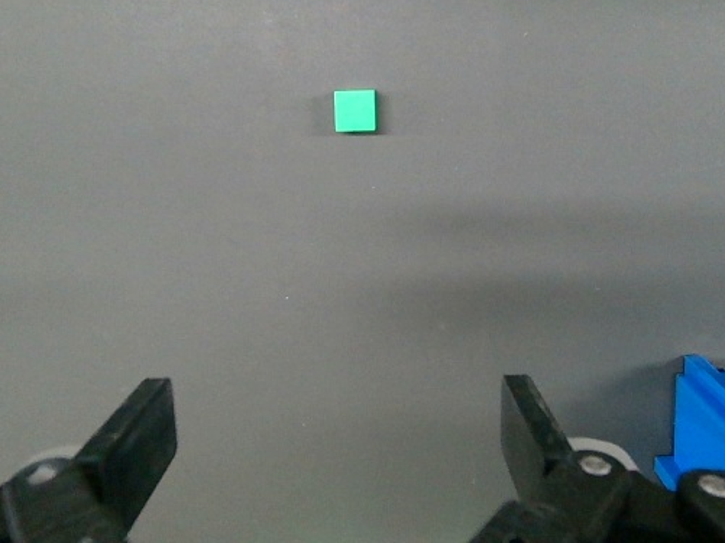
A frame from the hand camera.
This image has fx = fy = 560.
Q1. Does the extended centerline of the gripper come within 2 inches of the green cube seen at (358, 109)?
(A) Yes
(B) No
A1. (B) No

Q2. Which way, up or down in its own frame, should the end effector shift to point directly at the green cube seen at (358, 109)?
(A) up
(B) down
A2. (A) up

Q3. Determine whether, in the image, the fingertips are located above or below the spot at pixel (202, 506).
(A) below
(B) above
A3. (B) above

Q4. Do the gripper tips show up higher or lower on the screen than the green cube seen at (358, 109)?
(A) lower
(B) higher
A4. (A) lower

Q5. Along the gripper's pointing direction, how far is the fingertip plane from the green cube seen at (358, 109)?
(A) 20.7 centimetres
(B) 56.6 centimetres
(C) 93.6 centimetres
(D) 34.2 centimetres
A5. (D) 34.2 centimetres

